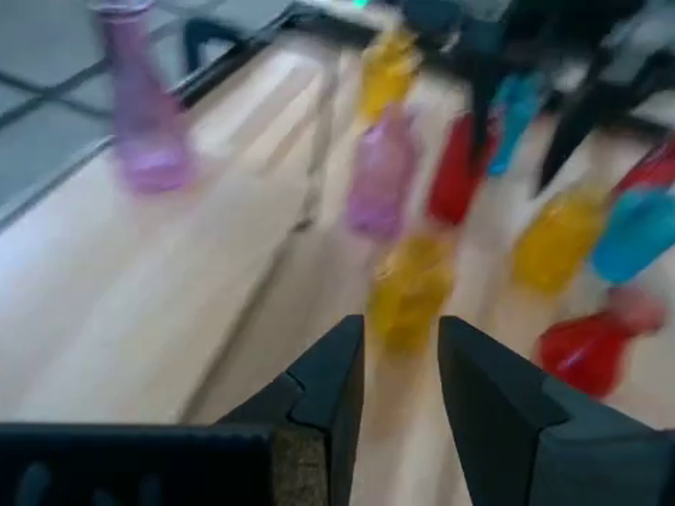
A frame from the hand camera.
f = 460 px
The left-right offset of the yellow vase at pixel (414, 271) with respect to the end effector is 0.023 m to the right.
The gripper's remaining advance to be level with the yellow vase at pixel (414, 271) is 0.201 m.
